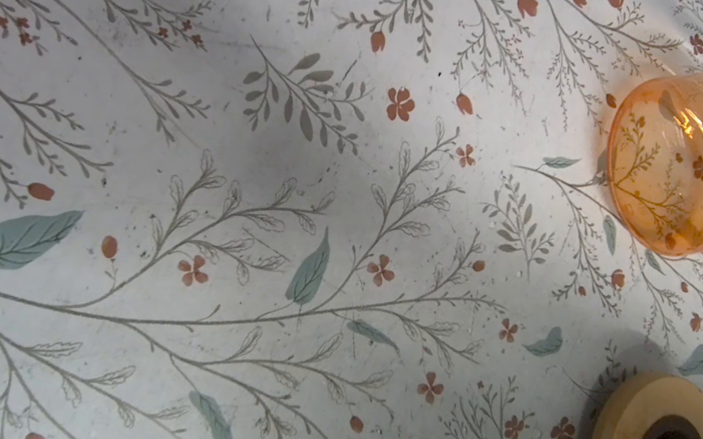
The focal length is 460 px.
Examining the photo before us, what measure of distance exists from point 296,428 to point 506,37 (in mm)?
224

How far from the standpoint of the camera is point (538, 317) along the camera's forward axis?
0.26 metres

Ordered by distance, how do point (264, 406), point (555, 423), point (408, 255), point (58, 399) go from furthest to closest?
point (555, 423) → point (408, 255) → point (264, 406) → point (58, 399)

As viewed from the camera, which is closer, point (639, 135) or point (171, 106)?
point (171, 106)

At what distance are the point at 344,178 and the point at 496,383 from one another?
5.25 inches

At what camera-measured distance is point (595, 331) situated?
0.28 meters

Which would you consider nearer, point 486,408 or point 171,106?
point 171,106

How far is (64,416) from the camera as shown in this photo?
0.18m

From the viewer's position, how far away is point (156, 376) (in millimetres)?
188

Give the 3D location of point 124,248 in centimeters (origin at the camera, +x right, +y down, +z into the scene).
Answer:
(-9.2, 1.1, 18.6)

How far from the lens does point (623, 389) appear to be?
25.6 cm

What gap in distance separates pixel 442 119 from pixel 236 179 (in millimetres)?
112

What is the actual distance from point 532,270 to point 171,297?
19.1 cm

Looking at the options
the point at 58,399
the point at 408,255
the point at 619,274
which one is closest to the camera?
the point at 58,399

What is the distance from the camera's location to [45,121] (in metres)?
0.18

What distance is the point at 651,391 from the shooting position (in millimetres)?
253

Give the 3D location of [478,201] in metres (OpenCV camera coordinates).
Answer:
(0.069, -0.009, 0.249)

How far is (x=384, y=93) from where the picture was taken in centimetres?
23.1

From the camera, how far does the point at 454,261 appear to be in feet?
0.79

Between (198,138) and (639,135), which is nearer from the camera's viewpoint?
(198,138)

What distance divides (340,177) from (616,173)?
0.564ft

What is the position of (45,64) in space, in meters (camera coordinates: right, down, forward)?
(-0.119, -0.056, 0.179)

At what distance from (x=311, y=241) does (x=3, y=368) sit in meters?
0.12
